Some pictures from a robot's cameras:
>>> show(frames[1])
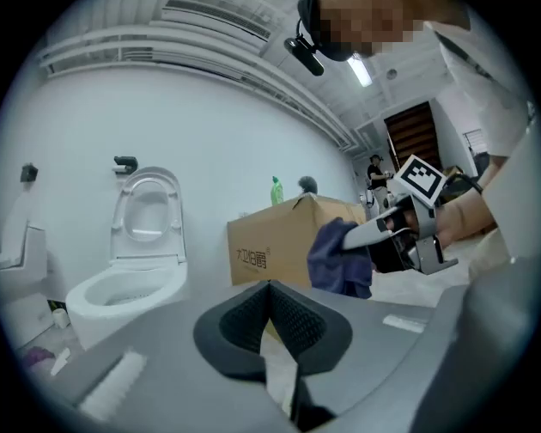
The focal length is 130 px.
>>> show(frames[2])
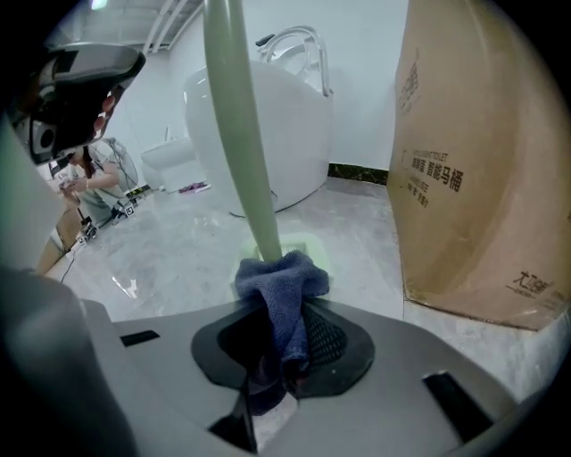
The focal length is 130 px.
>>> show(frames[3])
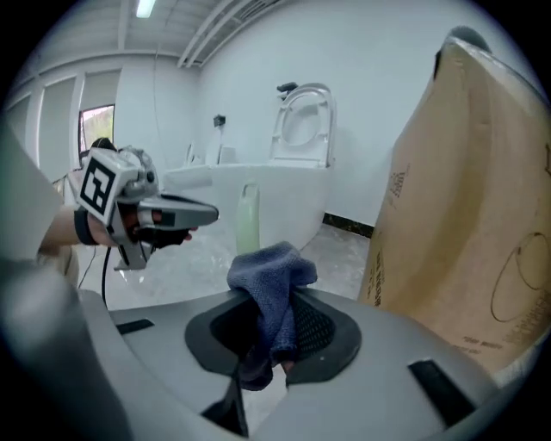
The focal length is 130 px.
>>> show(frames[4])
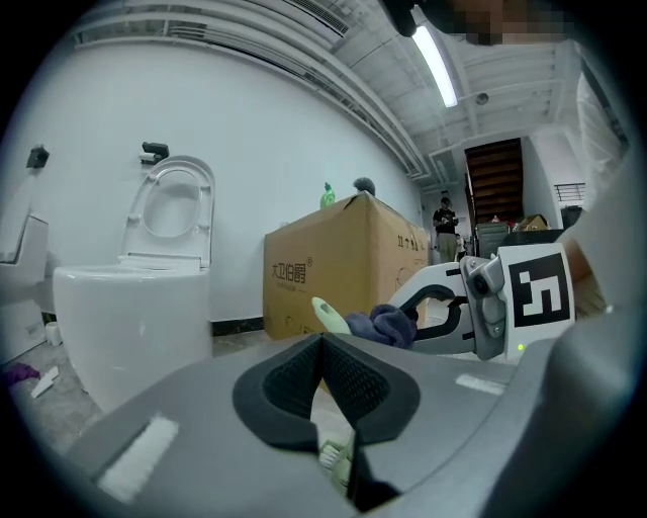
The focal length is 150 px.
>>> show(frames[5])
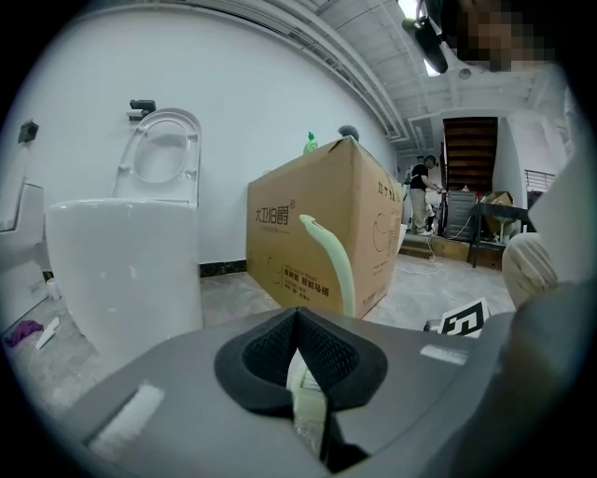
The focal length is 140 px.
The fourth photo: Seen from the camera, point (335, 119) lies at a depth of 151 centimeters.
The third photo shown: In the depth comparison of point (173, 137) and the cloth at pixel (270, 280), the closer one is the cloth at pixel (270, 280).
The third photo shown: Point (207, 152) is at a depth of 135 centimeters.
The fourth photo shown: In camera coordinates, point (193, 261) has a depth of 50 centimeters.
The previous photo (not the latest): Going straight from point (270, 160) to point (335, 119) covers 122 centimeters.
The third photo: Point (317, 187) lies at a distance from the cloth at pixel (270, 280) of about 57 centimeters.
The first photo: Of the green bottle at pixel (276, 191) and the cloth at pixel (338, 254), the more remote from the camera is the green bottle.
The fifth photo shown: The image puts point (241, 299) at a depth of 65 centimeters.
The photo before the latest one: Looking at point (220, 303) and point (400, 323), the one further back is point (220, 303).
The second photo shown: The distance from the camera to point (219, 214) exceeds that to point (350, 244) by 18 centimeters.
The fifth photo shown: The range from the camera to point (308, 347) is 8 centimeters.
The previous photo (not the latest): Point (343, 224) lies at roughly 43 centimeters from the camera.
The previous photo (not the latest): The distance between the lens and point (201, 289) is 27 centimeters.
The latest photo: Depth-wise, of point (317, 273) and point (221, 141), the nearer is point (317, 273).
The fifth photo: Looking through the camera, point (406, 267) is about 129 centimeters away.
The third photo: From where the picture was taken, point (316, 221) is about 74 centimeters away.
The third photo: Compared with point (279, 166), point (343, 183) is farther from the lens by 48 centimeters.
